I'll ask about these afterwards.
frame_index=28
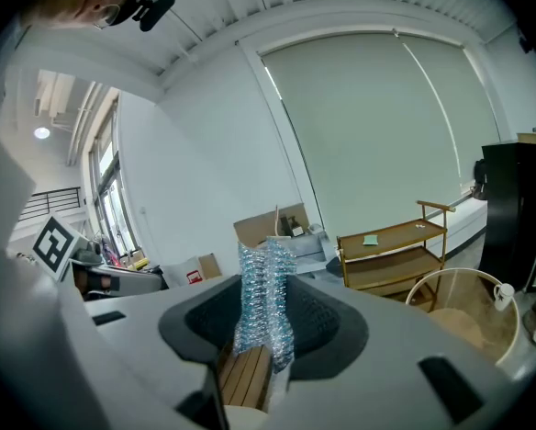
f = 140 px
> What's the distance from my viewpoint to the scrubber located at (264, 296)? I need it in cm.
In this image, the depth of the scrubber located at (264, 296) is roughly 10.6 cm.
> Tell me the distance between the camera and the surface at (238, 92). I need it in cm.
The range from the camera to the surface at (238, 92) is 94.6 cm.
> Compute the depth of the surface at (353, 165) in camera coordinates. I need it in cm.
In this image, the depth of the surface at (353, 165) is roughly 100.2 cm.
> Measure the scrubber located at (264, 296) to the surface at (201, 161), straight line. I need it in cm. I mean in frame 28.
The vector from the scrubber located at (264, 296) to the surface at (201, 161) has a length of 132.8 cm.
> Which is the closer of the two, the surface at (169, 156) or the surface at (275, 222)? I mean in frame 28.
In the depth comparison of the surface at (169, 156) and the surface at (275, 222), the closer one is the surface at (275, 222).
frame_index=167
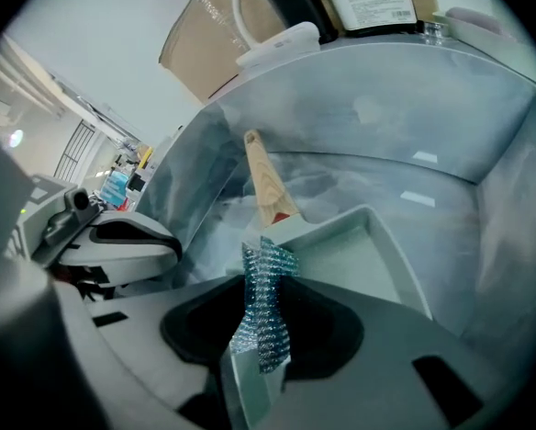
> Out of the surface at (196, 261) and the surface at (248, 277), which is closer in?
Depth-wise, of the surface at (196, 261) and the surface at (248, 277), the nearer is the surface at (248, 277).
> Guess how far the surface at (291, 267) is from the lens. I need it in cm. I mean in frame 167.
The surface at (291, 267) sits 11.6 cm from the camera.
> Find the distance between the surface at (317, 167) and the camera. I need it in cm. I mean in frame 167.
Seen from the camera, the surface at (317, 167) lies at a depth of 18.9 cm.
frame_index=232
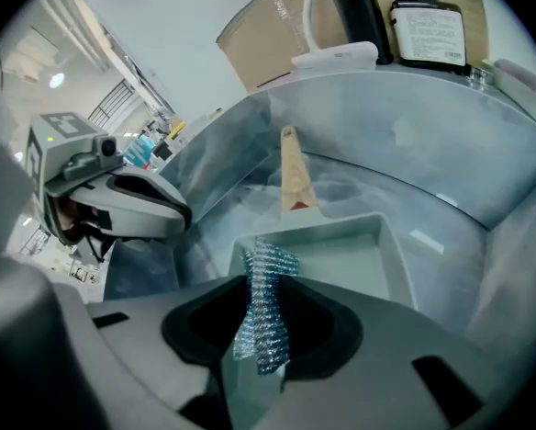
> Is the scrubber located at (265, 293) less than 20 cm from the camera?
Yes.
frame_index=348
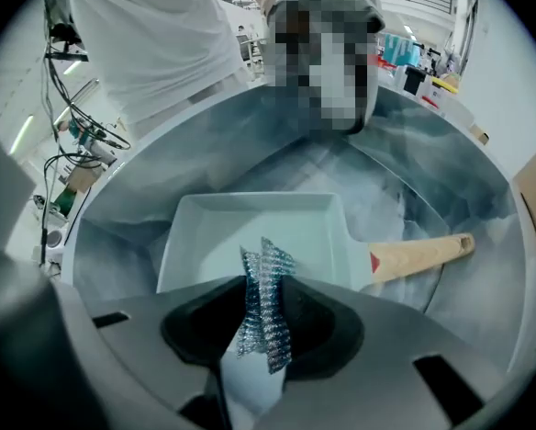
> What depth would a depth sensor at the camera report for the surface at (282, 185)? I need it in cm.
From the lens, the surface at (282, 185) is about 20.4 cm away.
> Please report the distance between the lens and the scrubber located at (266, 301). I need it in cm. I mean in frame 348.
In camera coordinates, the scrubber located at (266, 301) has a depth of 9.6 cm.
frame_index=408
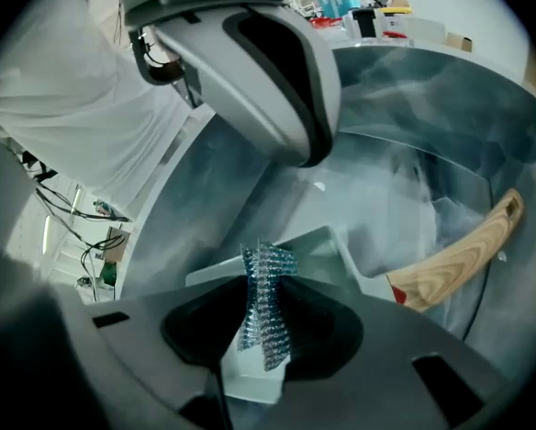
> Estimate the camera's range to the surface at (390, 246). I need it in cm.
From where the picture was taken, the surface at (390, 246) is about 11.5 cm away.
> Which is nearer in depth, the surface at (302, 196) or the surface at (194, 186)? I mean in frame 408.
Measured from the camera, the closer of the surface at (302, 196) and the surface at (194, 186) is the surface at (194, 186).
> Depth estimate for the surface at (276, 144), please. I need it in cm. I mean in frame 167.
The distance from the camera to the surface at (276, 144) comes out to 22.1 cm.
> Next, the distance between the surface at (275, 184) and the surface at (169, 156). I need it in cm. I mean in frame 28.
In the real scene, the surface at (275, 184) and the surface at (169, 156) are separated by 119.8 cm, point to point.
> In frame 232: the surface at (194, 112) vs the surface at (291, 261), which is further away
Comparing the surface at (194, 112) with the surface at (291, 261), the object at greater depth is the surface at (194, 112).
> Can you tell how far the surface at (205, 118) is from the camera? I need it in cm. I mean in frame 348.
The distance from the camera to the surface at (205, 118) comes out to 12.7 cm.
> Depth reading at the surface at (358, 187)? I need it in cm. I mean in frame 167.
The distance between the lens and the surface at (358, 187) is 14.8 cm.
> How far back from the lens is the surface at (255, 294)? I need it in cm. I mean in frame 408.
The distance from the camera to the surface at (255, 294) comes out to 9.8 cm.
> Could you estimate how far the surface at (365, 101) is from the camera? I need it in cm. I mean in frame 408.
The camera sees the surface at (365, 101) at a depth of 11.9 cm.
